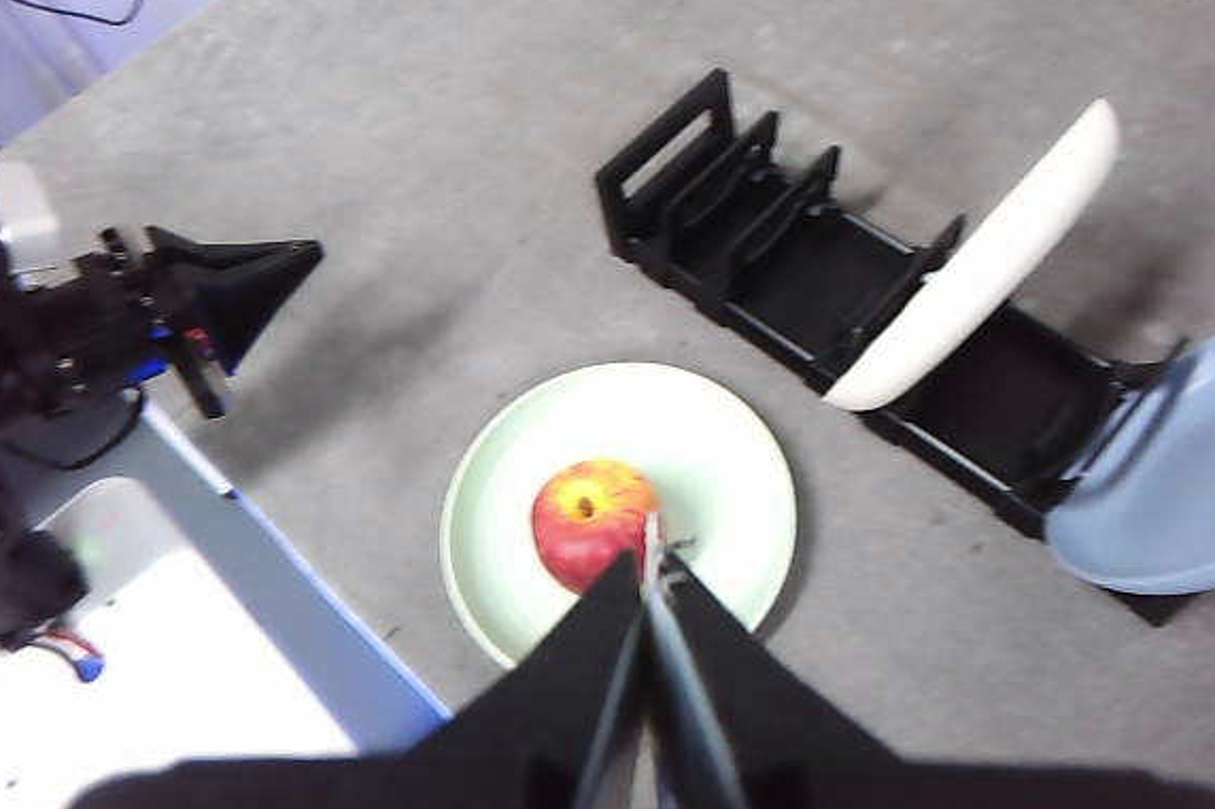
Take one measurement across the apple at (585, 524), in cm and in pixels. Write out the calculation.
Real span ≈ 6.8 cm
Opposite edges: (536, 542), (657, 500)
Span in pixels = √((657 - 536)² + (542 - 500)²) = 128 px
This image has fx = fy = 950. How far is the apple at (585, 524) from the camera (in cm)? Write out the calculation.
Distance = focal length · real span / span in pixels = 950 · 6.8 / 128 = 50.5 cm
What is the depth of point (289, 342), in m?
0.653
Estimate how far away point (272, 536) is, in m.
0.587
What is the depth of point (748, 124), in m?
0.712
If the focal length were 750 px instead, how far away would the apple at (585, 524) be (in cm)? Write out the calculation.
Distance = focal length · real span / span in pixels = 750 · 6.8 / 128 = 39.8 cm
